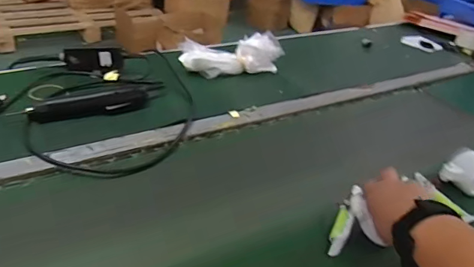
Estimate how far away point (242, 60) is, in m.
0.938
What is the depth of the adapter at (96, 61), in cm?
90.5
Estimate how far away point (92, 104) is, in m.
0.752
